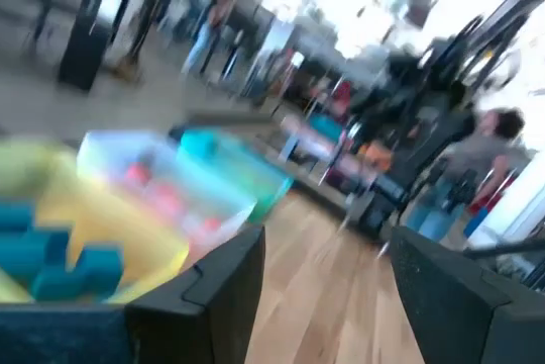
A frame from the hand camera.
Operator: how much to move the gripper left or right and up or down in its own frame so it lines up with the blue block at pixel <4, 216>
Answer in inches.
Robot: Left 9.6 in, down 2.1 in
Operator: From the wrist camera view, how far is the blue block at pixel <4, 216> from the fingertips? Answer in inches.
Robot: Around 11.1 in
